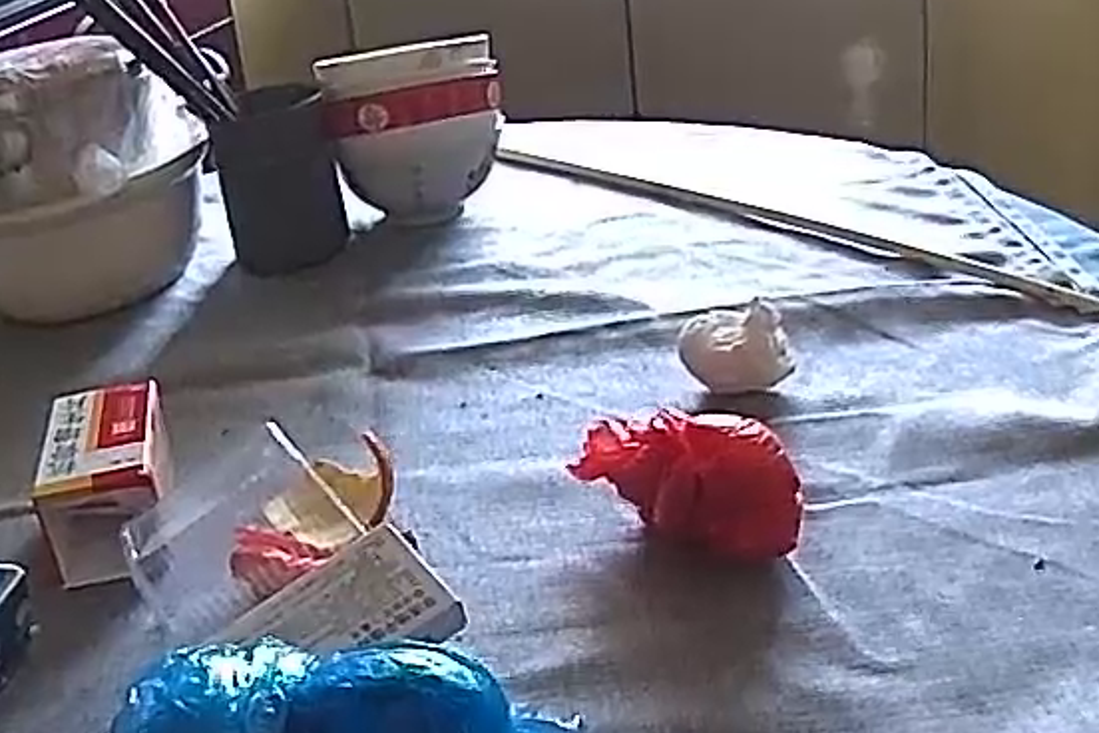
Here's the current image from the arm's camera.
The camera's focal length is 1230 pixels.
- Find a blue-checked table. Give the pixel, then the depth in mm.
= No blue-checked table visible.
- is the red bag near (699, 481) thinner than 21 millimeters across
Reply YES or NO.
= NO.
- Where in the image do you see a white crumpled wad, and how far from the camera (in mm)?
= (733, 351), 532 millimeters
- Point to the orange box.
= (102, 471)
